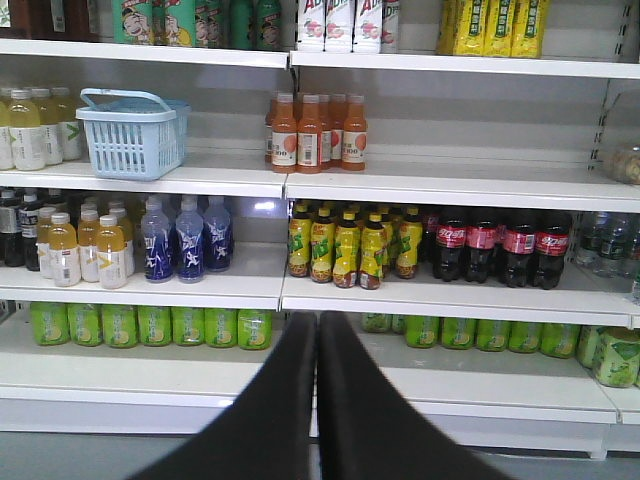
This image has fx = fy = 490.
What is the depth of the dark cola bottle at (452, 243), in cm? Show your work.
True size ≈ 7.1 cm
Opposite edges: (436, 242), (463, 245)
Apparent size = √((463 − 436)² + (245 − 242)²) = 27 px
Distance = focal length × true size / apparent size = 490 × 7.1 / 27 = 128.9 cm
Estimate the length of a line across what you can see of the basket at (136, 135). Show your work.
True size ≈ 25.2 cm
Opposite edges: (85, 132), (185, 138)
Apparent size = √((185 − 85)² + (138 − 132)²) = 100 px
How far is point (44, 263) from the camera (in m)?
1.298
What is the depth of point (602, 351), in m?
1.372
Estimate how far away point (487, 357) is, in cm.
148.6
